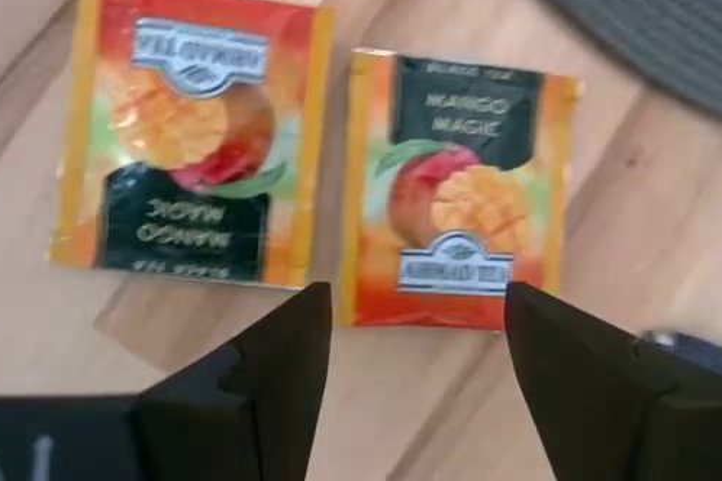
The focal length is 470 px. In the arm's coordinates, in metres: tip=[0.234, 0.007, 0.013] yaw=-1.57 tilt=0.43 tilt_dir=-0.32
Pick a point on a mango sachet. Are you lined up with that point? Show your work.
Mango sachet: pixel (458, 191)
Going straight down, the gripper lands at: (403, 296)
Gap right in the image ≈ 0.015 m
Gap up in the image ≈ 0.029 m
Image right, in the arm's axes = (cos(yaw), sin(yaw)) = (cos(-1.57), sin(-1.57)) = (0.001, -1.000)
Image up, in the arm's axes = (-sin(yaw), cos(yaw)) = (1.000, 0.001)
Move = gap right * image right + gap up * image up = 0.015 * (0.001, -1.000) + 0.029 * (1.000, 0.001) = (0.029, -0.015) m
Goal = tip + move = (0.234, 0.007) + (0.029, -0.015) = (0.263, -0.008) m
Distance to move = sqrt(0.029^2 + (-0.015)^2) = 0.033 m
Lined up (within 0.02 m)? 0.033 >= 0.02, so no
